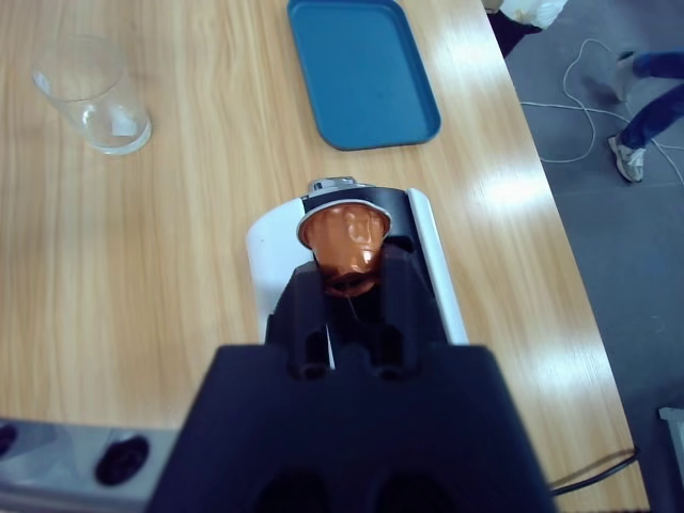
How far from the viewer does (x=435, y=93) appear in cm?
43.4

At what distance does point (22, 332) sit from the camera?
27.5cm

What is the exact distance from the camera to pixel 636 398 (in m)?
1.294

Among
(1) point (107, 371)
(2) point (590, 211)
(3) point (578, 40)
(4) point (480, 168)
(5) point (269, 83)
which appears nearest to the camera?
(1) point (107, 371)

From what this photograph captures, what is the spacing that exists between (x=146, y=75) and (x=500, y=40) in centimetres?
148.1

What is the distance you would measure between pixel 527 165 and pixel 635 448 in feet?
1.285

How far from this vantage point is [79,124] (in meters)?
0.277

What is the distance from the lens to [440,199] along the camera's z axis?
1.312 feet

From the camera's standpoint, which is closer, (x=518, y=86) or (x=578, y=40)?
(x=518, y=86)

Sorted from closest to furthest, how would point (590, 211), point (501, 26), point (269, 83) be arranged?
point (269, 83)
point (501, 26)
point (590, 211)

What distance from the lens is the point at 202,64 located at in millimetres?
369

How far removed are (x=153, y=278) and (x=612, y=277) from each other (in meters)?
1.743

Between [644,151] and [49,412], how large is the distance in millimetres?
2403

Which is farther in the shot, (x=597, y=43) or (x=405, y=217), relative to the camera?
(x=597, y=43)

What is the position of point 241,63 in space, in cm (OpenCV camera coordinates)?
(-13.3, -25.1, 38.0)

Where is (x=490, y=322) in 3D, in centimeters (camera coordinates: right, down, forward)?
(16.6, 6.0, 37.8)

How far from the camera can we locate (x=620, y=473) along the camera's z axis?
37.4 centimetres

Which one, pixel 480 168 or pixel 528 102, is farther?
pixel 528 102

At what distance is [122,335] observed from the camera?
29.4 centimetres

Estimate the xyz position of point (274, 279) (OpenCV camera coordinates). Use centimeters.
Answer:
(-3.3, 0.3, 13.4)

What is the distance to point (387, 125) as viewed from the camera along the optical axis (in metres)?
0.405

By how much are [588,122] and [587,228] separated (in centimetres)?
59.7

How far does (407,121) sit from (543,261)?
0.835 ft
